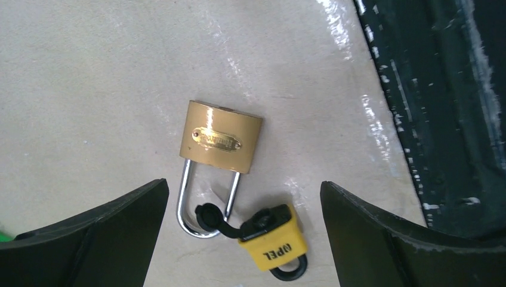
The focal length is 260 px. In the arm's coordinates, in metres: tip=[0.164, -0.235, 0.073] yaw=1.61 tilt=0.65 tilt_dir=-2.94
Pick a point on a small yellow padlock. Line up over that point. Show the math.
Small yellow padlock: pixel (269, 234)
Where the gripper would land: (253, 163)
Offset right in the image ≈ 0.014 m
Offset up in the image ≈ -0.051 m
Image right, in the arm's axes = (cos(yaw), sin(yaw)) = (cos(1.61), sin(1.61)) = (-0.039, 0.999)
Image up, in the arm's axes = (-sin(yaw), cos(yaw)) = (-0.999, -0.039)
Move = offset right × image right + offset up × image up = 0.014 × (-0.039, 0.999) + (-0.051) × (-0.999, -0.039) = (0.050, 0.016) m
Target = tip + move = (0.164, -0.235) + (0.050, 0.016) = (0.214, -0.219) m
Distance to move = √(0.050² + 0.016²) = 0.052 m
Already lined up (within 0.02 m)? 0.052 ≥ 0.02, so no
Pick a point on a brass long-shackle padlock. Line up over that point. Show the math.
Brass long-shackle padlock: pixel (222, 130)
Where the gripper would land: (253, 163)
Offset right in the image ≈ -0.023 m
Offset up in the image ≈ 0.026 m
Image right, in the arm's axes = (cos(yaw), sin(yaw)) = (cos(1.61), sin(1.61)) = (-0.039, 0.999)
Image up, in the arm's axes = (-sin(yaw), cos(yaw)) = (-0.999, -0.039)
Move = offset right × image right + offset up × image up = -0.023 × (-0.039, 0.999) + 0.026 × (-0.999, -0.039) = (-0.025, -0.024) m
Target = tip + move = (0.164, -0.235) + (-0.025, -0.024) = (0.139, -0.259) m
Distance to move = √((-0.025)² + (-0.024)²) = 0.035 m
Already lined up (within 0.02 m)? 0.035 ≥ 0.02, so no
